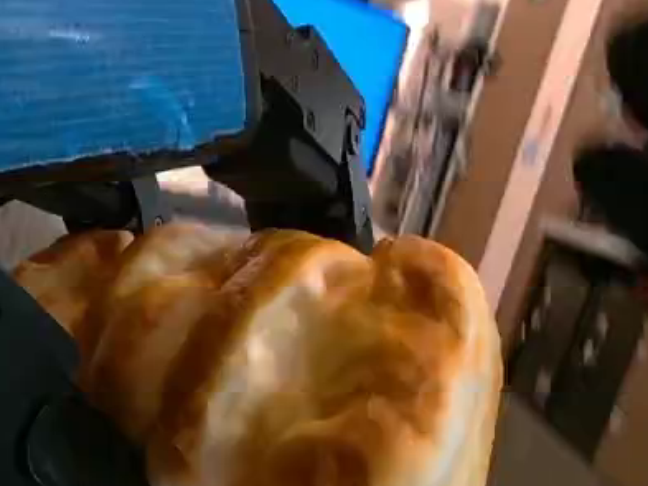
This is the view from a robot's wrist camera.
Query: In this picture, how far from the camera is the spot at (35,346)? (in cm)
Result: Roughly 7.9 centimetres.
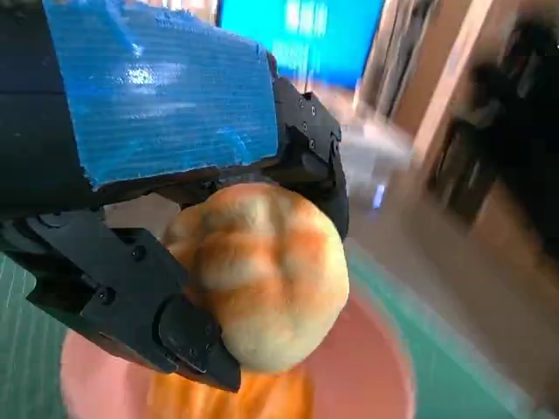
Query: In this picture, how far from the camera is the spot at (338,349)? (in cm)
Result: Roughly 24.1 centimetres.
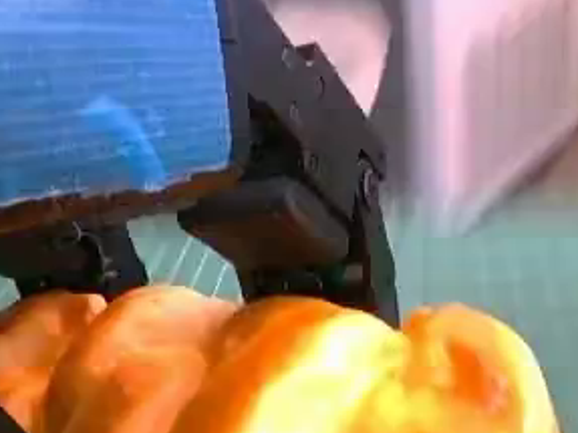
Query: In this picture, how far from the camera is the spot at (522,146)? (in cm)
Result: Roughly 102.6 centimetres.
